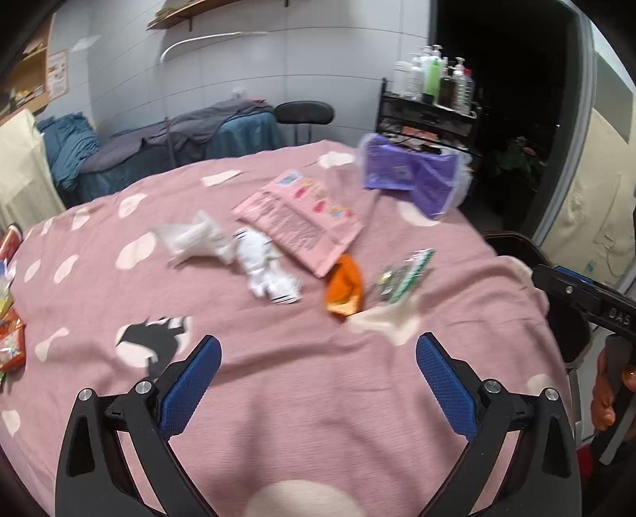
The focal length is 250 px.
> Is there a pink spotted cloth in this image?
Yes
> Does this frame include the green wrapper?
Yes
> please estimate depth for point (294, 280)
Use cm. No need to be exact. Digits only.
25
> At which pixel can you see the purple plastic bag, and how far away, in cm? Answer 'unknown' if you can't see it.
(413, 175), 27 cm
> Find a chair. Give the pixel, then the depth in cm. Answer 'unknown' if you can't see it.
(304, 113), 108 cm
